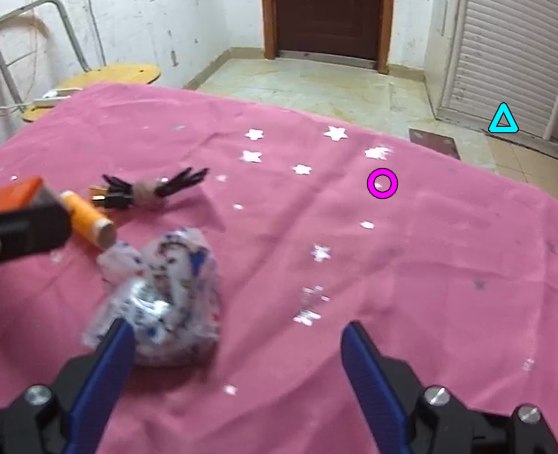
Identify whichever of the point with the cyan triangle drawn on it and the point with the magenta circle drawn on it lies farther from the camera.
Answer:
The point with the cyan triangle drawn on it.
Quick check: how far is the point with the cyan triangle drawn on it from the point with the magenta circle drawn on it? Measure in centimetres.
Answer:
200.2 centimetres.
